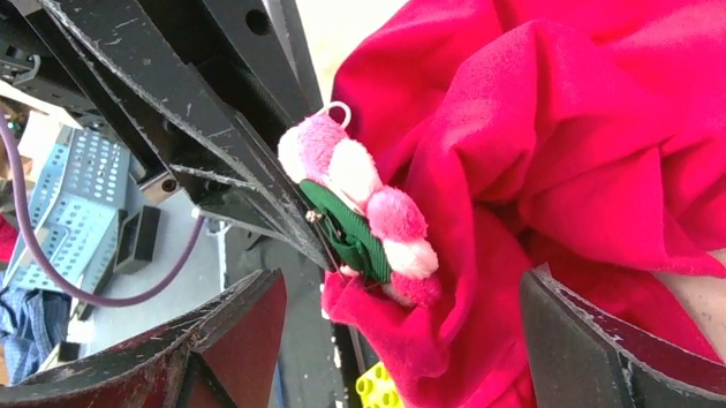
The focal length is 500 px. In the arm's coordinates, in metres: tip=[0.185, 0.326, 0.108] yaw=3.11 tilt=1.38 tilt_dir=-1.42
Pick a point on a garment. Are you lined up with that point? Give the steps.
Garment: pixel (624, 93)
Where the gripper would land if it went straight down: (398, 280)
Offset right in the picture ~ 0.062 m
Offset up in the picture ~ 0.061 m
Picture right, in the arm's axes = (cos(yaw), sin(yaw)) = (cos(3.11), sin(3.11)) = (-1.000, 0.032)
Picture up, in the arm's axes = (-sin(yaw), cos(yaw)) = (-0.032, -1.000)
Move = offset right * picture right + offset up * picture up = 0.062 * (-1.000, 0.032) + 0.061 * (-0.032, -1.000) = (-0.064, -0.059) m
Target = tip + move = (0.185, 0.326) + (-0.064, -0.059) = (0.121, 0.267) m
Length of the move = sqrt((-0.064)**2 + (-0.059)**2) = 0.087 m
Lined up (within 0.02 m)? 0.087 >= 0.02, so no
